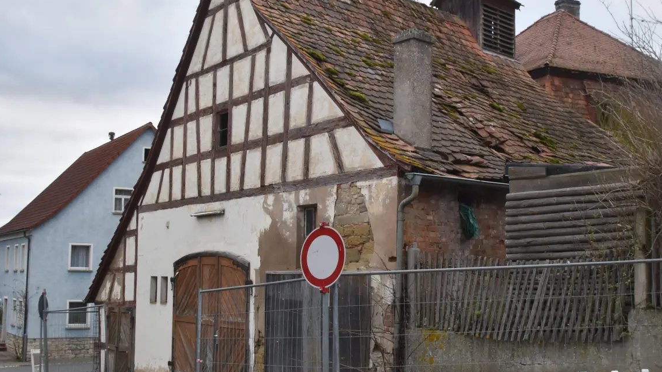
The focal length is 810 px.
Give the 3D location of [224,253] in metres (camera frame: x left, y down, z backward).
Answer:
(1.88, 1.19, -14.39)

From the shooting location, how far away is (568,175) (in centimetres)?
894

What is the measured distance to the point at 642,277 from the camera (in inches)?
276

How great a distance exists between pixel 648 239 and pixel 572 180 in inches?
69.1

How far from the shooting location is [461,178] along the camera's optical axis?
10943 millimetres

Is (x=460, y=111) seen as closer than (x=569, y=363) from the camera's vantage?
No

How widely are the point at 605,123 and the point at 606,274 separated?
33.6 ft

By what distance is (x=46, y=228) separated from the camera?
33222 mm

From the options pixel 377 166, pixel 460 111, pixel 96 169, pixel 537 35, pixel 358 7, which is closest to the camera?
pixel 377 166

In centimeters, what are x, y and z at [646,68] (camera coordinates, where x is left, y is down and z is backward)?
(-324, -121, -817)

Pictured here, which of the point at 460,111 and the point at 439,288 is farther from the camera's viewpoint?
the point at 460,111

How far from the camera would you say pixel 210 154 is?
1545 centimetres

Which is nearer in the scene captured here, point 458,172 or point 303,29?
point 458,172

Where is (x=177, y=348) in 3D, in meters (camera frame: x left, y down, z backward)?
(2.98, 3.16, -15.83)

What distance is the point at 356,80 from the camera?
1270cm

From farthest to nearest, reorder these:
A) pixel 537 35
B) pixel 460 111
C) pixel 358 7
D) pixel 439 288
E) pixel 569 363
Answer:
pixel 537 35 > pixel 358 7 > pixel 460 111 > pixel 439 288 > pixel 569 363

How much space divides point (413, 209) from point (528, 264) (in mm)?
3496

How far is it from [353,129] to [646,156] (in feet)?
16.9

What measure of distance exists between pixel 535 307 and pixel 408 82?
4.83 metres

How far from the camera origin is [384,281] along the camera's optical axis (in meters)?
9.71

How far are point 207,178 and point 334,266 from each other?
878cm

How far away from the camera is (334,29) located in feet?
47.2

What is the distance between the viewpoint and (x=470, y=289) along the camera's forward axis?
8.52 meters
